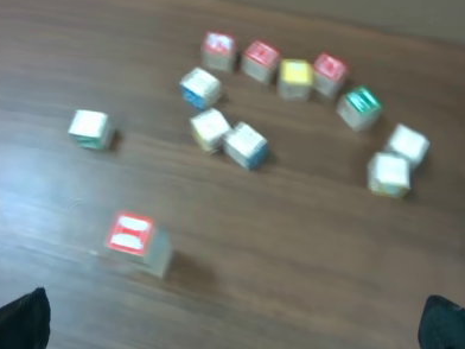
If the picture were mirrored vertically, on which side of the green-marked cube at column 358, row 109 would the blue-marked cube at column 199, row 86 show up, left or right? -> left
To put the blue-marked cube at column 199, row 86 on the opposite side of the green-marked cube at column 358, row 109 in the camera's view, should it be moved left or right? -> right
